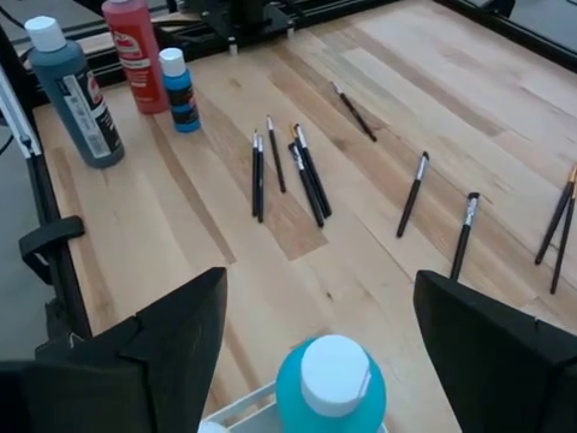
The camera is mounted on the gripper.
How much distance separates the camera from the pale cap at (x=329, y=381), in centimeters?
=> ~15 centimeters
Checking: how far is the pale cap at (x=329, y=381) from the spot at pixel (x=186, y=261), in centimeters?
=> ~26 centimeters
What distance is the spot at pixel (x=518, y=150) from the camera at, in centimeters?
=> ~48 centimeters
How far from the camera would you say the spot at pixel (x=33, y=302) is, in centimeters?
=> ~127 centimeters
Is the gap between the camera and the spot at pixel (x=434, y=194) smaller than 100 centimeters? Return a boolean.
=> True
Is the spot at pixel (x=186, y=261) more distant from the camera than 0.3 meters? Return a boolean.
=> True
